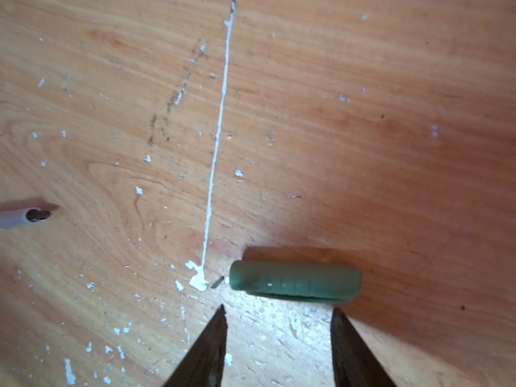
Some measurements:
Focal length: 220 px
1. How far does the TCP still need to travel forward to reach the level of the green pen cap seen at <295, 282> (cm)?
0.8
